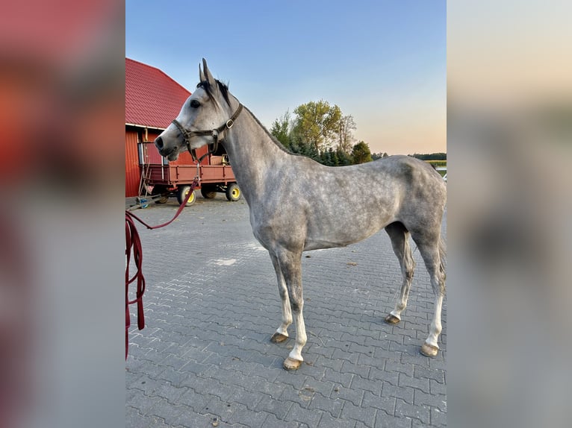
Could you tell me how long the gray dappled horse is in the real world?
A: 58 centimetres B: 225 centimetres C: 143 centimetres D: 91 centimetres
B
